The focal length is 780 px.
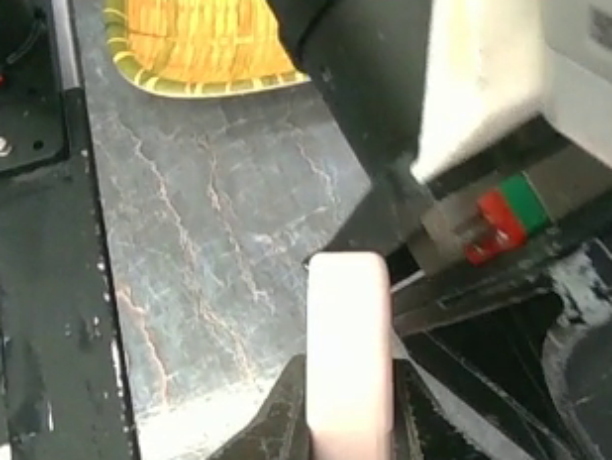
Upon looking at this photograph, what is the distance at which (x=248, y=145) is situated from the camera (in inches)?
17.91

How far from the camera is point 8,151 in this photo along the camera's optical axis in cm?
46.6

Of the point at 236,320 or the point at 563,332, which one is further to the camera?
the point at 236,320

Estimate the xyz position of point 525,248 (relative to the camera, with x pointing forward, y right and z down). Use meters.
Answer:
(0.100, 0.029, 0.002)

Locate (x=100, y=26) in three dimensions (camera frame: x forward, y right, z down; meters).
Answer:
(0.511, -0.130, -0.128)

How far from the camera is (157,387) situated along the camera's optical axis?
0.400 m

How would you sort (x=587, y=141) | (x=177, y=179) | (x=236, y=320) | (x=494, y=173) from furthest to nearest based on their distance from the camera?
(x=177, y=179) > (x=236, y=320) > (x=494, y=173) > (x=587, y=141)

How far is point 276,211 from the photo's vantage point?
433 mm

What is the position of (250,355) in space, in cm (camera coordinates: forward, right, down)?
(39.9, -2.8, 6.5)

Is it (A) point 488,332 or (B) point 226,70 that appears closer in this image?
(A) point 488,332

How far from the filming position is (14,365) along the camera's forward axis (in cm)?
41.5

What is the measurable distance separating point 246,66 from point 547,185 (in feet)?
1.228

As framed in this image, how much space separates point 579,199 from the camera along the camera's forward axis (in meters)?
0.098

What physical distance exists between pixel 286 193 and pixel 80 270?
12.1 centimetres

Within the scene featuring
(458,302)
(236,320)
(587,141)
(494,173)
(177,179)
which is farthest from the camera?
(177,179)

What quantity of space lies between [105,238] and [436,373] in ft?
0.971

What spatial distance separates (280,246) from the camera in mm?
423

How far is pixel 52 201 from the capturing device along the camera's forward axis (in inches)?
17.96

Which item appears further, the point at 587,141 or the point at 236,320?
the point at 236,320

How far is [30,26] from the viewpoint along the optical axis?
0.492 m

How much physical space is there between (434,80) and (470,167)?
0.018 metres

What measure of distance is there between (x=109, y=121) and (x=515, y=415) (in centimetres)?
35.7

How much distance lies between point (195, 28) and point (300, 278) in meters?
0.176
